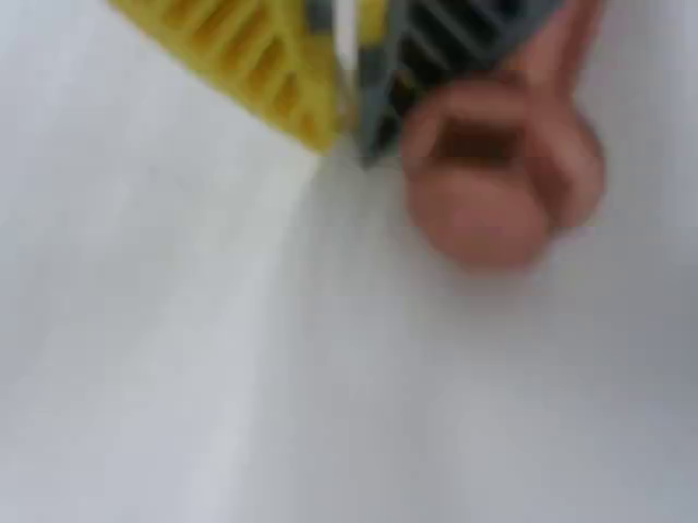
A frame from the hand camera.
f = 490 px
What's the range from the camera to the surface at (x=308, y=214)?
0.122 meters
